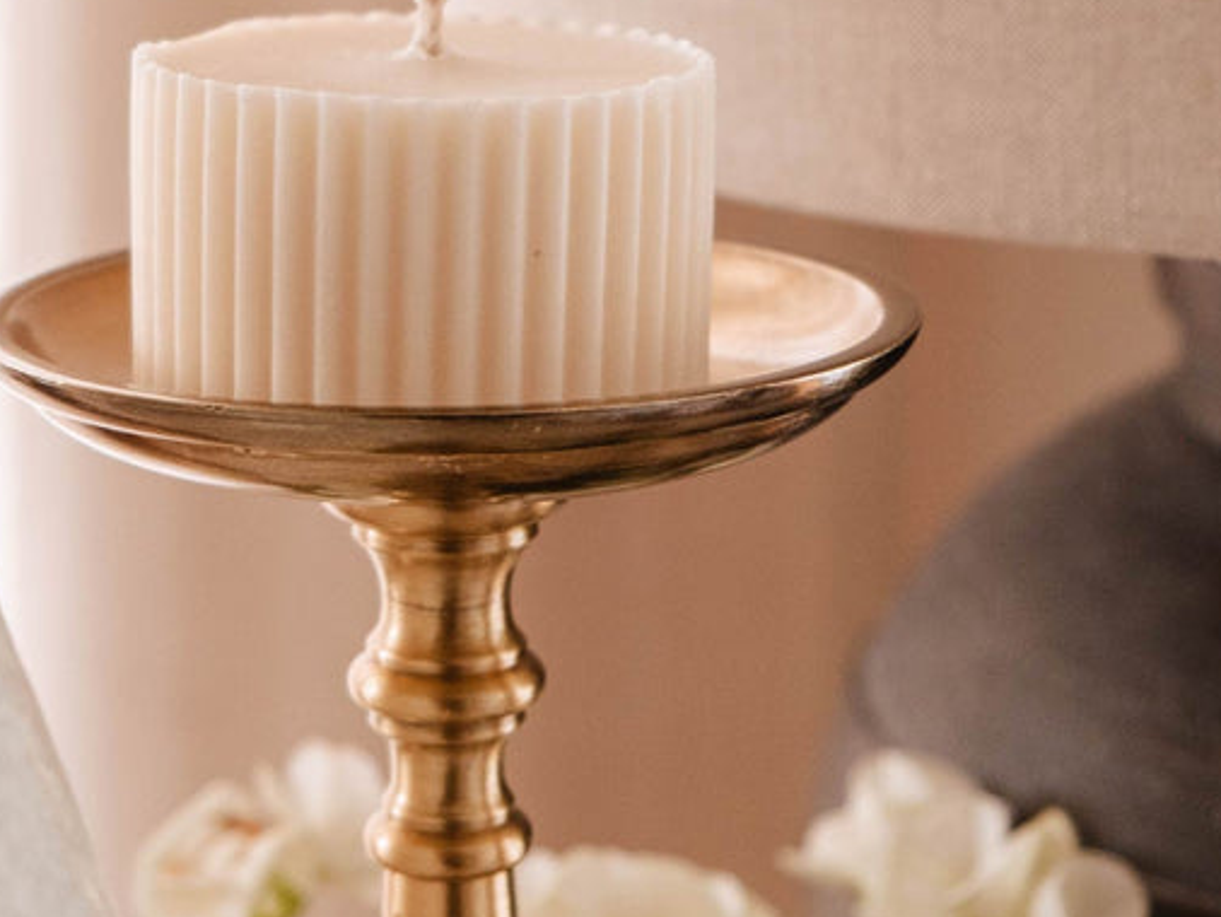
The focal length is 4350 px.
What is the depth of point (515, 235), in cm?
53.2
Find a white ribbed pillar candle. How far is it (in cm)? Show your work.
Position in the image: (421, 211)
Opposite edges: (133, 211), (713, 211)
Apparent span = 713 - 133 = 580 px
Physical span ≈ 7.1 cm
Depth = focal length * physical span / apparent span = 4350 * 7.1 / 580 = 53.2 cm
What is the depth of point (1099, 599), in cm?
77.6
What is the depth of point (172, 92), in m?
0.54
